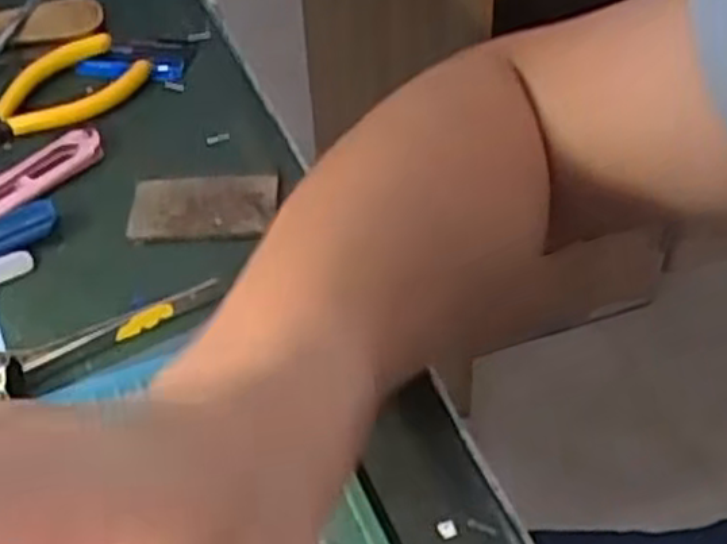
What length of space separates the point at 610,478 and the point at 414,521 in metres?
0.969

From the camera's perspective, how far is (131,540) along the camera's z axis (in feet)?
0.460

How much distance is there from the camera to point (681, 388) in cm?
125.3

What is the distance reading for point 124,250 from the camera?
0.396m

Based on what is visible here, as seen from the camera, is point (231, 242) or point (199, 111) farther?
point (199, 111)

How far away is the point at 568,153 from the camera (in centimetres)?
33.9

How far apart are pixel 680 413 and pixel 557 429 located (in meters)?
0.151

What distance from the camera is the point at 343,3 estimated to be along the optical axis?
1.277 m

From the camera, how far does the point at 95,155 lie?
1.431 ft

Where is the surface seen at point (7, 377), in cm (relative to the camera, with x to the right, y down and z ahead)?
(-11.8, 3.5, 32.8)

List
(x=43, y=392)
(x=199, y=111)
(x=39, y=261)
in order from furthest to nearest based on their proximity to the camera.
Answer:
(x=199, y=111), (x=39, y=261), (x=43, y=392)

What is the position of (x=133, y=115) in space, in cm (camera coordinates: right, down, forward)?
(-10.6, -7.2, 46.0)

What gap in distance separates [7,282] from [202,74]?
0.151 meters

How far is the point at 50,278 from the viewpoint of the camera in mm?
392

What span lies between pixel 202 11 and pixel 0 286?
0.734 feet

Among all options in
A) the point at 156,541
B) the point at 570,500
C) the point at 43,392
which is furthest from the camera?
the point at 570,500

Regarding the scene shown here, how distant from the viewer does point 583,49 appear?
0.355 metres

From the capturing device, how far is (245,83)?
0.477 m

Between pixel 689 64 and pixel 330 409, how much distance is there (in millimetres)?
188

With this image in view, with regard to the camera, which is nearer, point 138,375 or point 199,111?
point 138,375

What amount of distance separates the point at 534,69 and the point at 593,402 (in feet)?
3.201

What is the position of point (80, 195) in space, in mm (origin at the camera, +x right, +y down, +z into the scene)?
(-121, -33, 426)

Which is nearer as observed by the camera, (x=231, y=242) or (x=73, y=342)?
(x=73, y=342)
